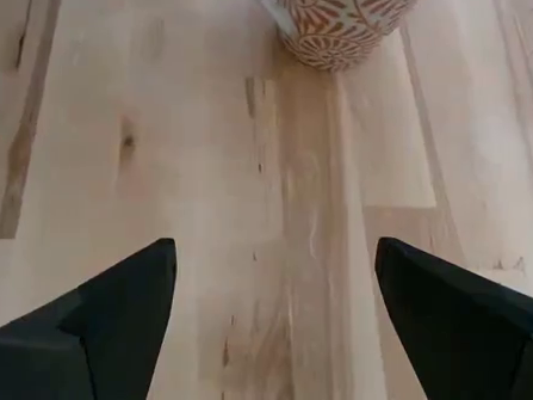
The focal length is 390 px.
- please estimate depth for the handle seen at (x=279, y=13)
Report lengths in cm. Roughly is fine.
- Its depth is about 22 cm.
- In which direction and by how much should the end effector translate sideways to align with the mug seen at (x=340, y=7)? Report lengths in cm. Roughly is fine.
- 4 cm to the right, roughly.
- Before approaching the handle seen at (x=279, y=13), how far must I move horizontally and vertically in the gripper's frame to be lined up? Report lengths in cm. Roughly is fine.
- Move 1 cm to the right and 7 cm up.
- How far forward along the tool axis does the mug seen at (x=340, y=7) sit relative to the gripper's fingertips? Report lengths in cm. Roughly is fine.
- 11 cm.
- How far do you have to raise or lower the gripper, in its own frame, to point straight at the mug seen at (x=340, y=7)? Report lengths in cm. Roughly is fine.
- Nudge it 7 cm up.
